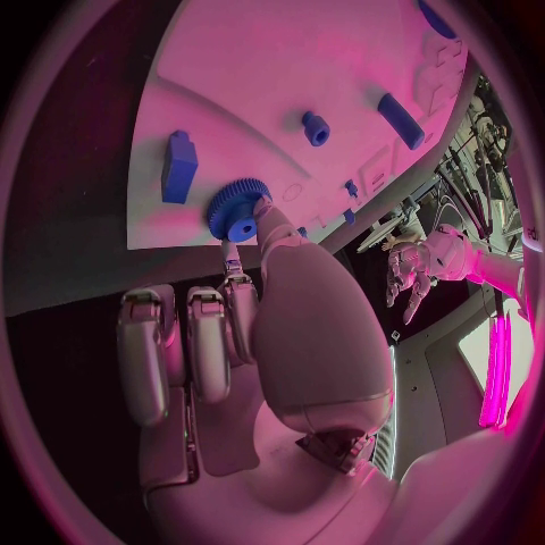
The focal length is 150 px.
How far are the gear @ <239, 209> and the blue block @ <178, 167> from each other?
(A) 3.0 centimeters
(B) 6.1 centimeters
B
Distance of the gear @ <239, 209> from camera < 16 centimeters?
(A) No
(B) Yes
B
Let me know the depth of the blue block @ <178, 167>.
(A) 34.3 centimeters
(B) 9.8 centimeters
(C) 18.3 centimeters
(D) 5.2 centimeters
D
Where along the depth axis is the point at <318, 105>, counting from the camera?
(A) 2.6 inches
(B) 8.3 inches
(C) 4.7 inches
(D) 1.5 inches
A
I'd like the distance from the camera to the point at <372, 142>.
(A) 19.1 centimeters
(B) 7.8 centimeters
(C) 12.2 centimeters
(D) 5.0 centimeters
C
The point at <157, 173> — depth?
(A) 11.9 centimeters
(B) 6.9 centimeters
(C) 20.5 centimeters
B
